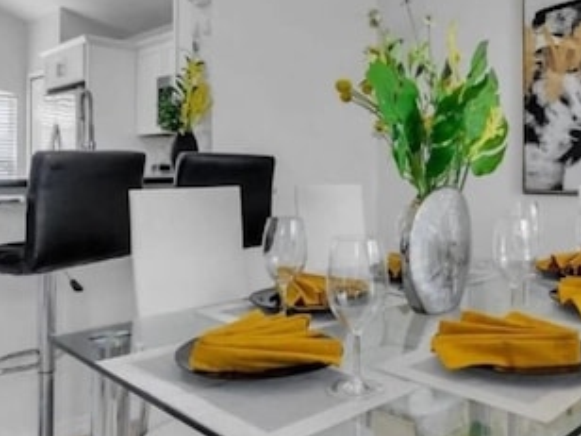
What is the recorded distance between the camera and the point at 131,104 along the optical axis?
3334mm

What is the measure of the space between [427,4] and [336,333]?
214 cm

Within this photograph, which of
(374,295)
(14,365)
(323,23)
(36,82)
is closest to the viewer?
(374,295)

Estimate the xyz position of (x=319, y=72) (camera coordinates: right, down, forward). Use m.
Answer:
(0.14, -0.68, 2.73)

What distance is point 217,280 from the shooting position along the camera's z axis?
1646 millimetres

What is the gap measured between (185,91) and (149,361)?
171 cm

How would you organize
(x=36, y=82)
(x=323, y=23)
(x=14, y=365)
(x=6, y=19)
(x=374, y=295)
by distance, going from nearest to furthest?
1. (x=374, y=295)
2. (x=14, y=365)
3. (x=323, y=23)
4. (x=6, y=19)
5. (x=36, y=82)

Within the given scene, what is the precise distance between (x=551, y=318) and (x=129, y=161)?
1320 millimetres

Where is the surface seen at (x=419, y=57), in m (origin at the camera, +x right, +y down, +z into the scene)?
(0.29, -0.36, 1.28)

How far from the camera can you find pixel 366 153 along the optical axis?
3145 millimetres

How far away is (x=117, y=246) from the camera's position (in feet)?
6.42

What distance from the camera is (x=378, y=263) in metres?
0.86

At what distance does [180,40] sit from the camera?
8.64ft

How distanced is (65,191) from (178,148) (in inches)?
32.3

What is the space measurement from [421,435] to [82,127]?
306 centimetres

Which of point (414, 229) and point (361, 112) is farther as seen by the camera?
point (361, 112)

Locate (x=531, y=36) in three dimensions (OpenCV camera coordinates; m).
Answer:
(1.06, -0.79, 2.48)

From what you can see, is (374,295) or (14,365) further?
(14,365)

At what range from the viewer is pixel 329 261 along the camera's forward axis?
85 centimetres

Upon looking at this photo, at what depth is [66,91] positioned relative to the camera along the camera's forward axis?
390 centimetres

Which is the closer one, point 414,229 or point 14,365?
point 414,229

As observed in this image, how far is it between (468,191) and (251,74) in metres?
1.16

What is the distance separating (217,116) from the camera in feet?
8.12
